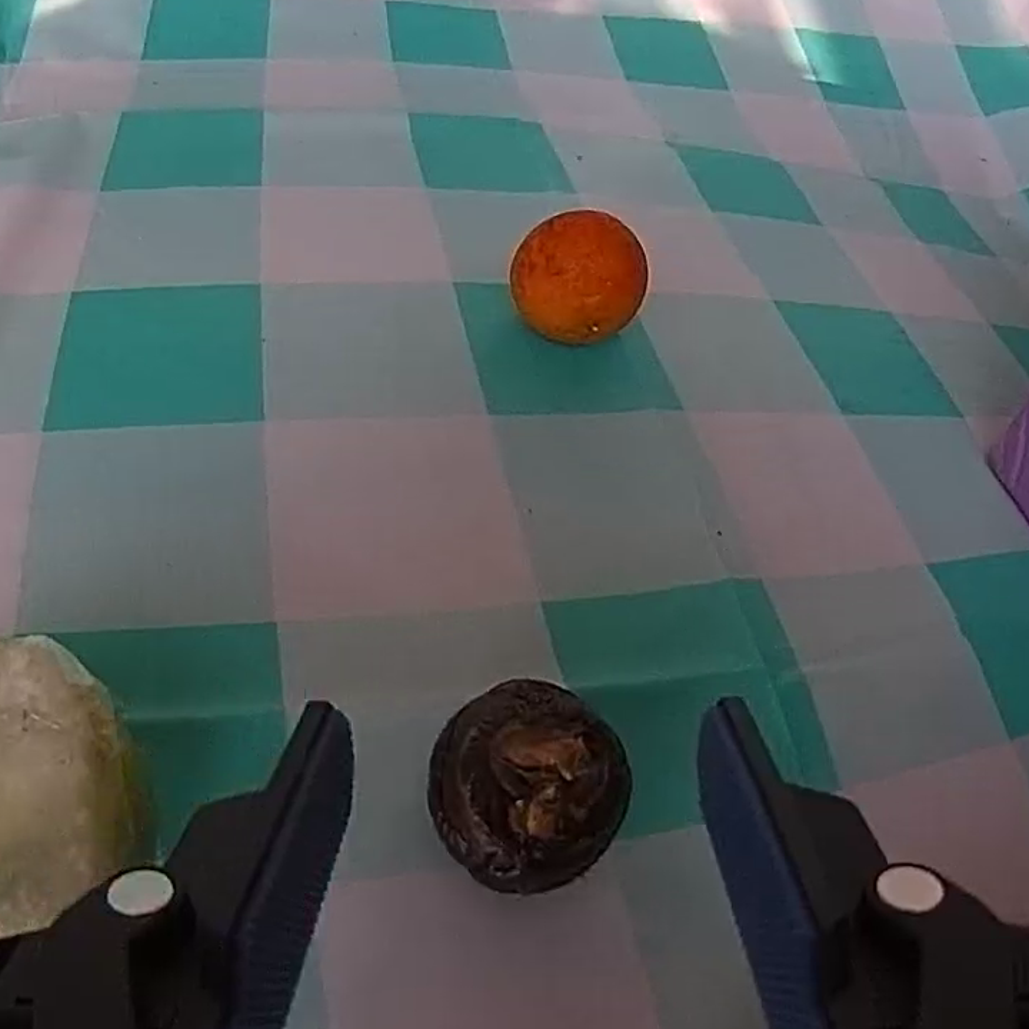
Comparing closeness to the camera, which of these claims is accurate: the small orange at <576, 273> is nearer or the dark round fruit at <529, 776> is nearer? The dark round fruit is nearer.
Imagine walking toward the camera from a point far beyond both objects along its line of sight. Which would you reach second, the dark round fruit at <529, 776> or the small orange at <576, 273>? The dark round fruit.
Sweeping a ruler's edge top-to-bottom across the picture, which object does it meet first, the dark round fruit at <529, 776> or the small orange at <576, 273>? The small orange.
